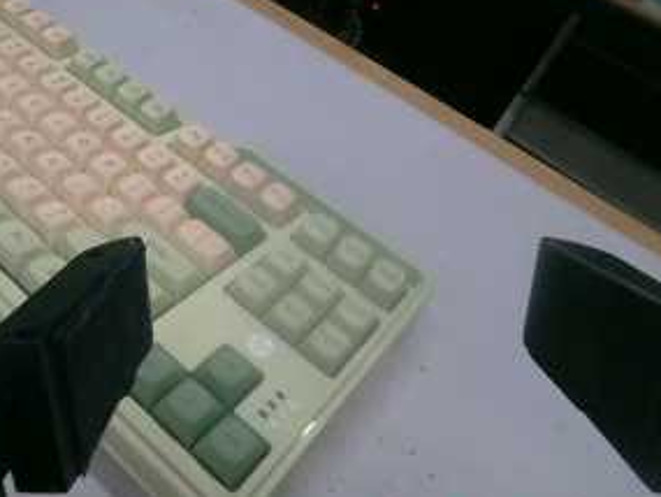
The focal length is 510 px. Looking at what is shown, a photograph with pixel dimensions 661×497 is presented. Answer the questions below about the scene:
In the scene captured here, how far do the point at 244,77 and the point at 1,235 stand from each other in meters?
0.263

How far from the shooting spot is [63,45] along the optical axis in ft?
0.922

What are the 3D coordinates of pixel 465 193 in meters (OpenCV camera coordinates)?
(0.101, -0.041, 0.390)

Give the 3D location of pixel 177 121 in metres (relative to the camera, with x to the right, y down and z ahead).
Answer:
(-0.083, -0.069, 0.269)

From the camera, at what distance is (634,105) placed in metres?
1.478

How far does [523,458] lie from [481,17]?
1.670m

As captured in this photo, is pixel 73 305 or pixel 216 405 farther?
pixel 216 405

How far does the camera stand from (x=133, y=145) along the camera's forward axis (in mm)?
239

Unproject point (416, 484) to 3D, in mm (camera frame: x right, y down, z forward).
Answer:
(34, 95, 206)

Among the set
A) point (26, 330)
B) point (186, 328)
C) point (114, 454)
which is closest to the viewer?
point (26, 330)

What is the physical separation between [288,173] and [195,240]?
0.257ft

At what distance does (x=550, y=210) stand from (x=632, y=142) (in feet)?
4.399

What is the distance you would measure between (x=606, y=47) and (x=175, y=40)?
1407mm

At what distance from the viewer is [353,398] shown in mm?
205

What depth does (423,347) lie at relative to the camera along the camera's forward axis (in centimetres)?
26.1

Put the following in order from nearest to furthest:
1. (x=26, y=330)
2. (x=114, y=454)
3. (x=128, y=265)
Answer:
(x=26, y=330), (x=128, y=265), (x=114, y=454)

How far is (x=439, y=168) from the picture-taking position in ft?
1.326

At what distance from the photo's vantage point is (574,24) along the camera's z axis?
1.445m

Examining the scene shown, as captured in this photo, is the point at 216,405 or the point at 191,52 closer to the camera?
the point at 216,405

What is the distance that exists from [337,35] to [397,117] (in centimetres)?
161.8

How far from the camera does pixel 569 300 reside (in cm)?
9.0

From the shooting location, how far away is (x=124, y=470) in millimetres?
168
